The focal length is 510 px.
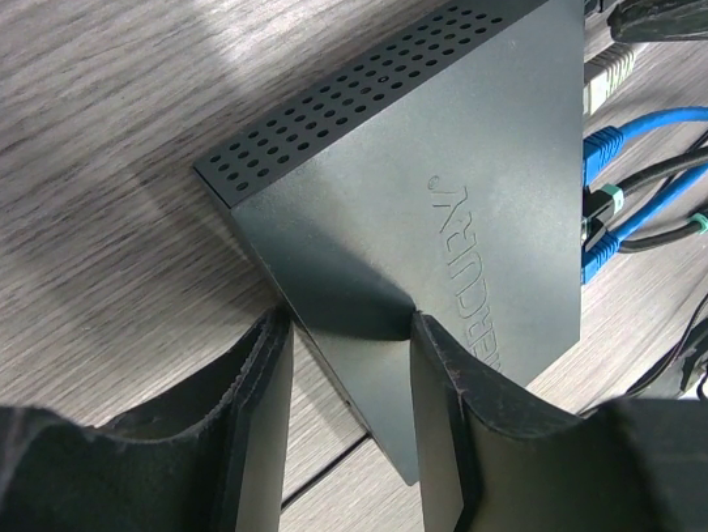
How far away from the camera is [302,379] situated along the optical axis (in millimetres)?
177

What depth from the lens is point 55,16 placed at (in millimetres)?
87

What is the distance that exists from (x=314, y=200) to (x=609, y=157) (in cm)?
12.7

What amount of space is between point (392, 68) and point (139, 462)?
0.10 metres

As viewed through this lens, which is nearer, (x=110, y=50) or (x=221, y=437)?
(x=221, y=437)

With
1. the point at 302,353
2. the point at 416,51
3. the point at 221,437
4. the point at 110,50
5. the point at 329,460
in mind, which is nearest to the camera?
the point at 221,437

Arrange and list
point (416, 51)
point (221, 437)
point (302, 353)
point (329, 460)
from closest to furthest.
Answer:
point (221, 437)
point (416, 51)
point (302, 353)
point (329, 460)

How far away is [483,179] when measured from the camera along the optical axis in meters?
0.13

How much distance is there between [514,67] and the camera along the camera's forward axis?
118 millimetres

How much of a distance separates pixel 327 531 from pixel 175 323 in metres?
0.16

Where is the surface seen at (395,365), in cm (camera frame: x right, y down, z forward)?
(1.2, 3.0, 15.5)

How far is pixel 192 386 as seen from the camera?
0.294 ft

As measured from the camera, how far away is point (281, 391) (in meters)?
0.12

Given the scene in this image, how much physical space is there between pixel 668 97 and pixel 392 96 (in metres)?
0.17

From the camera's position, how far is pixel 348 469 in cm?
22.9

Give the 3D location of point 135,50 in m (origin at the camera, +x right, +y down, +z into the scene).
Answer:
(-0.041, -0.041, 0.096)

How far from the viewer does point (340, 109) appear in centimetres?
10.9

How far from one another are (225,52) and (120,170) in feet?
0.11

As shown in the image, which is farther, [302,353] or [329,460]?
[329,460]

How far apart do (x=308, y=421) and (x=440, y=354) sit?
0.10 meters

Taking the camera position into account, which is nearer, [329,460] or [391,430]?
[391,430]

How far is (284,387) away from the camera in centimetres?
12.3

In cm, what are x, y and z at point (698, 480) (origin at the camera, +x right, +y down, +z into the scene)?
(2.1, 1.3, 3.1)
